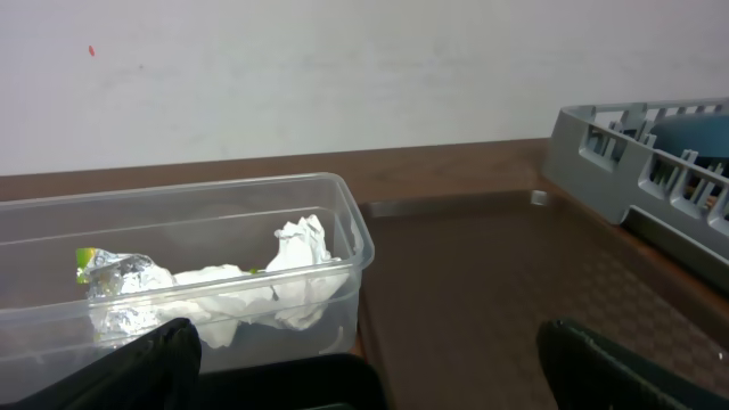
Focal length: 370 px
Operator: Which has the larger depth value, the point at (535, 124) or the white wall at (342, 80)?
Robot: the point at (535, 124)
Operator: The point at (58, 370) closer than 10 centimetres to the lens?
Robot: nope
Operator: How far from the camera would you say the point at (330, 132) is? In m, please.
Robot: ~0.615 metres
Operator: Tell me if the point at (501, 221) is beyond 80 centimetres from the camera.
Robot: nope
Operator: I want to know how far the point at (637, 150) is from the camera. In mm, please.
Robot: ~416 millimetres
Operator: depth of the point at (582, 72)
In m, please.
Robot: ~0.656 metres
